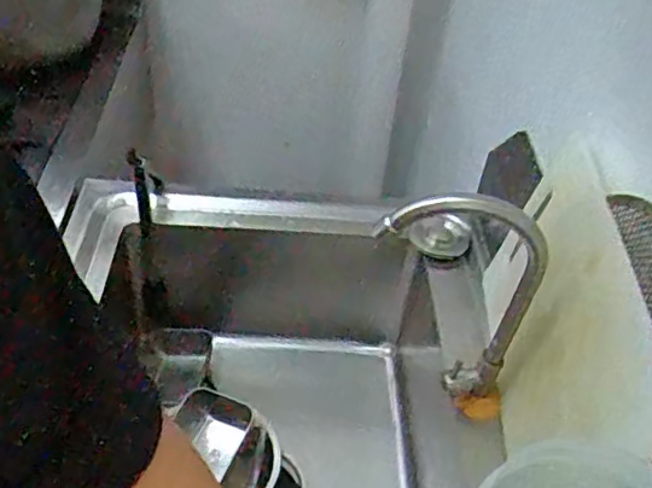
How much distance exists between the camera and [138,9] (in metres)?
1.314

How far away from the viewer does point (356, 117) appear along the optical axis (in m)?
1.511

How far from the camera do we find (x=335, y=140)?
1564 millimetres

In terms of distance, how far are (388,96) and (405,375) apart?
0.618m

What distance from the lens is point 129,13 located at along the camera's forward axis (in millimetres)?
1323

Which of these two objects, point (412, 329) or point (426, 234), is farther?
point (412, 329)

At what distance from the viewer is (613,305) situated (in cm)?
60.0

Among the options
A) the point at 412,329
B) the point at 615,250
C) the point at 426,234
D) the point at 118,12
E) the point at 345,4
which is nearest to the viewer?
the point at 615,250

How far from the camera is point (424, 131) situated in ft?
4.412

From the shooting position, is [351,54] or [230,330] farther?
[351,54]

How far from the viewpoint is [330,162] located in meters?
1.612

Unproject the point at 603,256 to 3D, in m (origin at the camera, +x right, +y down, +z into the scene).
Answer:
(0.251, 0.011, 0.608)

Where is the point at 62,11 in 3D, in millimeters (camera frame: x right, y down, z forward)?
(-419, -369, 1067)

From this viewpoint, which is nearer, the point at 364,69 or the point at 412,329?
the point at 412,329

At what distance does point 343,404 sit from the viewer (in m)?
0.998

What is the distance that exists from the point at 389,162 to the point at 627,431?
1.117 m

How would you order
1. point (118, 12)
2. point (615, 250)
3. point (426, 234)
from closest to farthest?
point (615, 250) < point (426, 234) < point (118, 12)

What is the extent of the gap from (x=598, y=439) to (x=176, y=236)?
631mm

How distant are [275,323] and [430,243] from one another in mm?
282

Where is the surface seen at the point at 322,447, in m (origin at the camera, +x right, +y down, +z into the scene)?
(-0.004, 0.289, 0.953)

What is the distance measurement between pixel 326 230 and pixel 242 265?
142mm

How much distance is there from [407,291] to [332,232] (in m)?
0.153

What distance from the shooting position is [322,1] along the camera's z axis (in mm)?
1227
